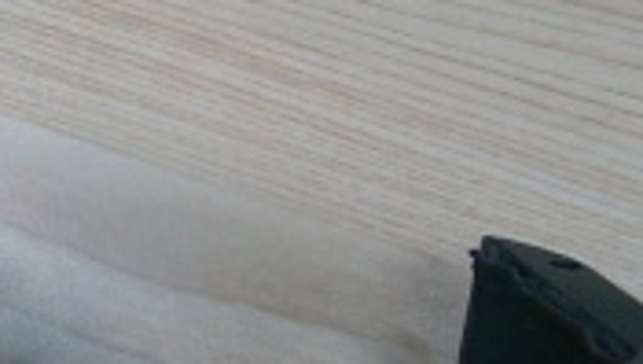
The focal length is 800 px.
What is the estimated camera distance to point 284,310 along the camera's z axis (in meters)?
0.12

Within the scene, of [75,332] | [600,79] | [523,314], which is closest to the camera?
[523,314]

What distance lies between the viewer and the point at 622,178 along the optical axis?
141mm

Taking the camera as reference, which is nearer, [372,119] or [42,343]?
[42,343]

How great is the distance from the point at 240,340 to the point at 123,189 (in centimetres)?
3.1

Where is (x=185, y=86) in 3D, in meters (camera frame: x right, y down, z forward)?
(-0.023, -0.016, 0.136)

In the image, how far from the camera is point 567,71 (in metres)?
0.15

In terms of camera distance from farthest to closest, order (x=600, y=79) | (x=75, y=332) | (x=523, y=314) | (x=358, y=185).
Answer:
(x=600, y=79) → (x=358, y=185) → (x=75, y=332) → (x=523, y=314)

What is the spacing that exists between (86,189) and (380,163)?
0.05 m

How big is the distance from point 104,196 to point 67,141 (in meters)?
0.01

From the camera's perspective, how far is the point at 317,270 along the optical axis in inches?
4.75

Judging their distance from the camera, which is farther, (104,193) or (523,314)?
(104,193)

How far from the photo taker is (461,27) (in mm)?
155

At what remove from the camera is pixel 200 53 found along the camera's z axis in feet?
0.46

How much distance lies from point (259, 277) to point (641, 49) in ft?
0.28

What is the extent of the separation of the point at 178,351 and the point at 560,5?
0.10 m

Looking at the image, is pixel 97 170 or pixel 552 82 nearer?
pixel 97 170

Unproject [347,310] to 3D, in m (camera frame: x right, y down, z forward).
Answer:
(0.003, 0.019, 0.118)

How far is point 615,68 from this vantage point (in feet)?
0.51

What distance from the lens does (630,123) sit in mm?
148

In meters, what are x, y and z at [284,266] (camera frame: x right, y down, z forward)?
(-0.006, 0.013, 0.120)

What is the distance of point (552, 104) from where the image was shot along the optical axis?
148 mm
